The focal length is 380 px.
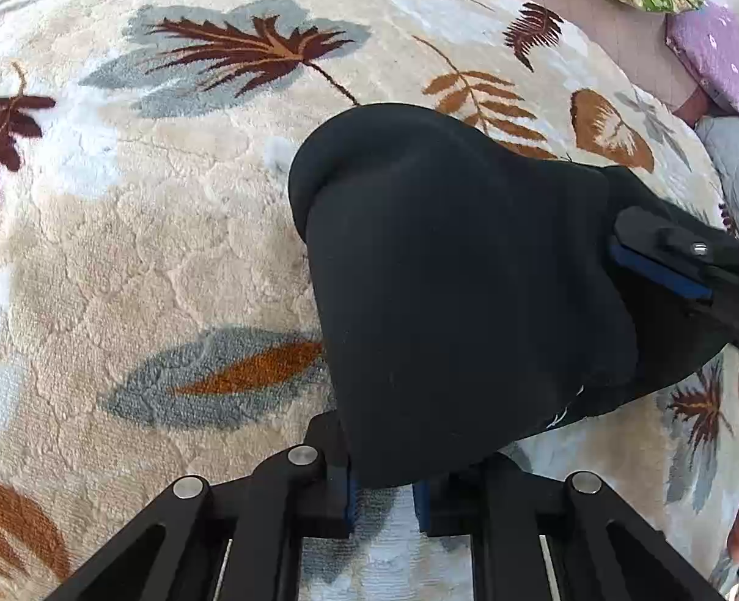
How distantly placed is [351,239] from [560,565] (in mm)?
89

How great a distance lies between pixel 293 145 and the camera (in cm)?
14.6

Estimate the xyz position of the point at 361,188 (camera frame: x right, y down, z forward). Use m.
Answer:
(-0.002, -0.029, 0.093)

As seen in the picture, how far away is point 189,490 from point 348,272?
2.41 inches

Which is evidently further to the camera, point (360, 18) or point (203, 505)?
point (360, 18)

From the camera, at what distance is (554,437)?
0.467ft

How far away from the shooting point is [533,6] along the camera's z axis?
329 mm

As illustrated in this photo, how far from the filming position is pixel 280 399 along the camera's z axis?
0.114 m

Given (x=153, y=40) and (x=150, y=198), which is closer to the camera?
(x=150, y=198)

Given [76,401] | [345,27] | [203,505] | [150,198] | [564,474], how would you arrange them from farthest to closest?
1. [345,27]
2. [564,474]
3. [150,198]
4. [76,401]
5. [203,505]

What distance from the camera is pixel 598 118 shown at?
0.891 ft

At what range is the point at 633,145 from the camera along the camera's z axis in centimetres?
28.5

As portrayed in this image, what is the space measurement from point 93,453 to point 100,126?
0.126 meters

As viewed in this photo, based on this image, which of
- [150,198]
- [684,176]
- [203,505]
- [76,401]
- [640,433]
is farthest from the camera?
[684,176]

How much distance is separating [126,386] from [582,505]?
124mm

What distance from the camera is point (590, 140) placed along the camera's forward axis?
247 mm

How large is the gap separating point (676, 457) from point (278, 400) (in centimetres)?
23.9

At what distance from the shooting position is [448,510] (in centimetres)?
7.2

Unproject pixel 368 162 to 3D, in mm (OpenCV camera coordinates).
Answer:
(0, -37, 97)

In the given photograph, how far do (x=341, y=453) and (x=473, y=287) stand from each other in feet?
0.165

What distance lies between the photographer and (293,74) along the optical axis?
0.163 meters

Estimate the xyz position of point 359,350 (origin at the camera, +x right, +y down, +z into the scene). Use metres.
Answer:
(-0.002, 0.011, 0.081)

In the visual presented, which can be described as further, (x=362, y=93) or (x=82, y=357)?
(x=362, y=93)
